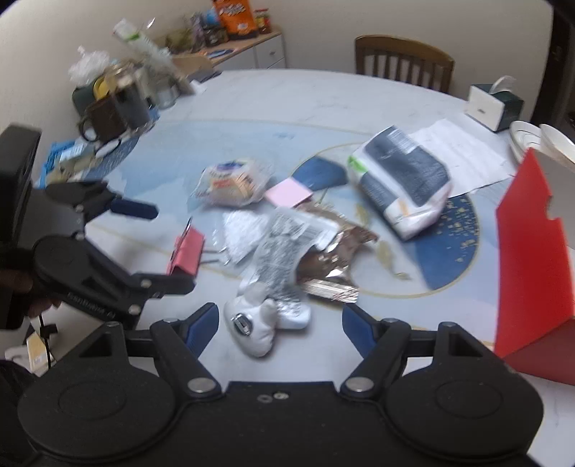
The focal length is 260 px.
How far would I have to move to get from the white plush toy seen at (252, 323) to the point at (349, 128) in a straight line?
35.0cm
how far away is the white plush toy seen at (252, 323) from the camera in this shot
19.4cm
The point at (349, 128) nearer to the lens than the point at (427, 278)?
no
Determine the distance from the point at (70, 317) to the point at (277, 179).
32.1cm
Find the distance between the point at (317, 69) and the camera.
111.6cm
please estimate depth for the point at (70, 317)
24.6cm
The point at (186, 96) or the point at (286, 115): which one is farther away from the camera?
the point at (186, 96)
